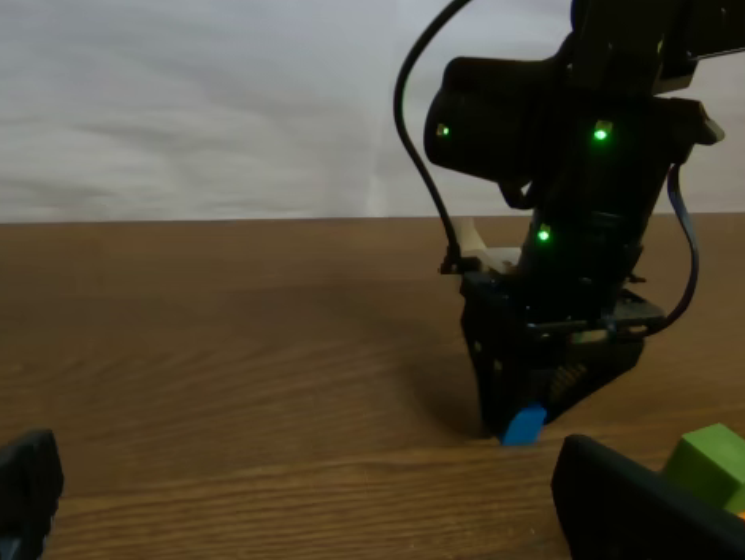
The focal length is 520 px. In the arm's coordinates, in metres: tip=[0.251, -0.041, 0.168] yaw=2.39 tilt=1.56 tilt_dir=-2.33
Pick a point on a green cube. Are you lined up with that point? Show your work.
Green cube: pixel (723, 464)
Going straight down, the gripper lands: below the image
Error right in the image ≈ 0.186 m
Error up in the image ≈ 0.101 m
Image right, in the arm's axes = (cos(yaw), sin(yaw)) = (cos(2.39), sin(2.39)) = (-0.731, 0.683)
Image up, in the arm's axes = (-sin(yaw), cos(yaw)) = (-0.683, -0.731)
Move = error right · image right + error up · image up = 0.186 · (-0.731, 0.683) + 0.101 · (-0.683, -0.731) = (-0.205, 0.053) m
Goal = tip + move = (0.251, -0.041) + (-0.205, 0.053) = (0.046, 0.012) m
Length of the move = √((-0.205)² + 0.053²) = 0.212 m
Lined up (within 0.02 m)? 0.212 ≥ 0.02, so no
